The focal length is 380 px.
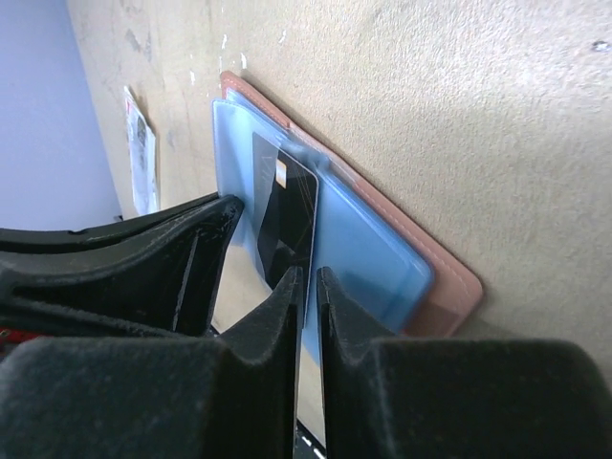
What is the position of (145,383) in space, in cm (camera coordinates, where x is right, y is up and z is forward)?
(-1.4, -1.3, 3.2)

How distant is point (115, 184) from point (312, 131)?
53.9 cm

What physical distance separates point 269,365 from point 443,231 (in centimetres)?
8.8

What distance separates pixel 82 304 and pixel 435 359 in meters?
0.14

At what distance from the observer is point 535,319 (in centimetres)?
10.3

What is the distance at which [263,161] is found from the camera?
17.9 centimetres

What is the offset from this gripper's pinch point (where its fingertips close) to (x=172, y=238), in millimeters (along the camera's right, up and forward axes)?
(-63, 14, 23)

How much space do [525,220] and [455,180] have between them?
2.3 cm

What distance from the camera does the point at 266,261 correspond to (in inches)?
8.24

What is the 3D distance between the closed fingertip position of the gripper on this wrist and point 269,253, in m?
0.06

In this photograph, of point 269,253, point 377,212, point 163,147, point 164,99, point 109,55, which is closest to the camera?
point 377,212

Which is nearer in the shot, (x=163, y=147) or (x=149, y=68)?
(x=149, y=68)

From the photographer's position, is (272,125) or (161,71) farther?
(161,71)

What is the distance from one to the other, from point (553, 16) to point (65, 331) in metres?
0.16

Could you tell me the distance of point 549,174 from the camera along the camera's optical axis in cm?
9.0

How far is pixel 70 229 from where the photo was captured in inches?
24.24

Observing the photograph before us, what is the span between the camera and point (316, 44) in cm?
14.2

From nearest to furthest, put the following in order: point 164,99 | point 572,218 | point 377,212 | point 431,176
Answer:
1. point 572,218
2. point 431,176
3. point 377,212
4. point 164,99

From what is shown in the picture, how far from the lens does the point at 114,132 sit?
49.1cm

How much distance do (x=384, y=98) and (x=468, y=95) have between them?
0.098 ft

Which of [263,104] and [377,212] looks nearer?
[377,212]

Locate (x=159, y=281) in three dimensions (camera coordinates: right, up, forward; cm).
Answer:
(-7.0, -2.2, 17.2)

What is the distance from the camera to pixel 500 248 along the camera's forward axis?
0.11 metres

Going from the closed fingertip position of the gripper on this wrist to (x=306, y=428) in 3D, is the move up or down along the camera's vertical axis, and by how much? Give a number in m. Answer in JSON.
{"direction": "down", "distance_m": 0.118}

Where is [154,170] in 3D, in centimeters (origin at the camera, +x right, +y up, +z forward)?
(-15.4, 6.2, 36.5)

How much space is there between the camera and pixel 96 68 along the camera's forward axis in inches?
18.31

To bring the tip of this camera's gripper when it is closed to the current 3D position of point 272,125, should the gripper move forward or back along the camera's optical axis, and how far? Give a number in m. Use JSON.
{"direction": "forward", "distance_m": 0.019}
